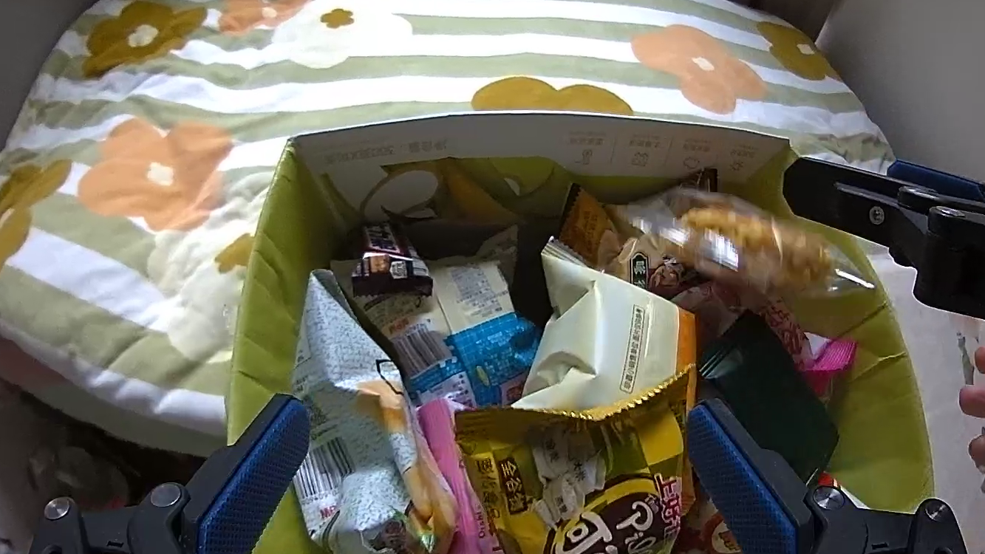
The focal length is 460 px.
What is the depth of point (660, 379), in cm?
16.7
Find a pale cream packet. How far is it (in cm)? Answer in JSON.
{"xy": [603, 337], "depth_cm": 17.7}
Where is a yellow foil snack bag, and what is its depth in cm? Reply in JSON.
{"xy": [573, 500], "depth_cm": 12.4}
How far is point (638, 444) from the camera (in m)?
0.134
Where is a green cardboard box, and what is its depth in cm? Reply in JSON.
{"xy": [256, 292], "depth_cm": 17.0}
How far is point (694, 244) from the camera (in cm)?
20.7
